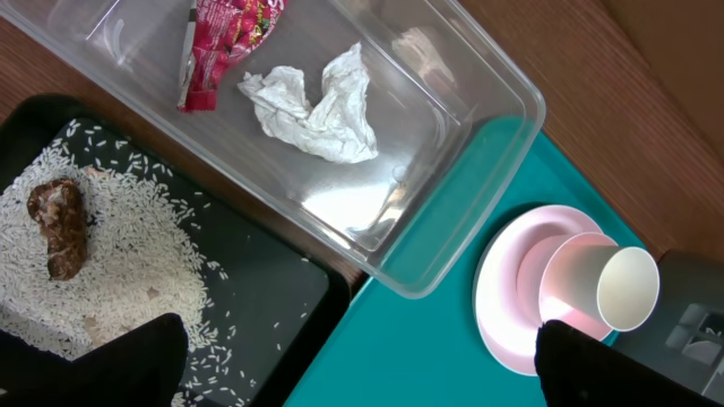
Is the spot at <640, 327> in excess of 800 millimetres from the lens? no
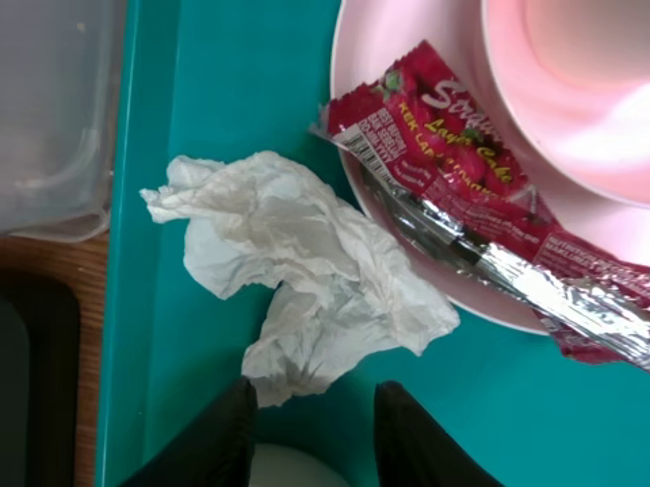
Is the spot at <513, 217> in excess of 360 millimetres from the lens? no
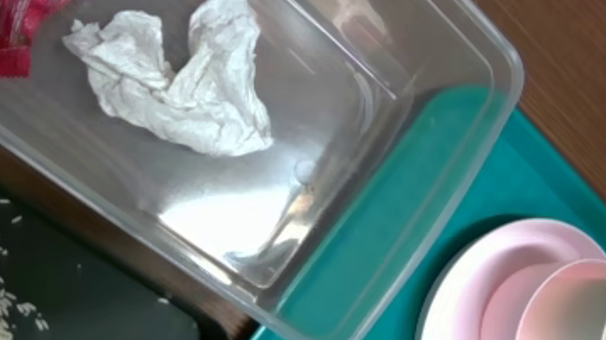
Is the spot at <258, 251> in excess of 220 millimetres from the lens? yes
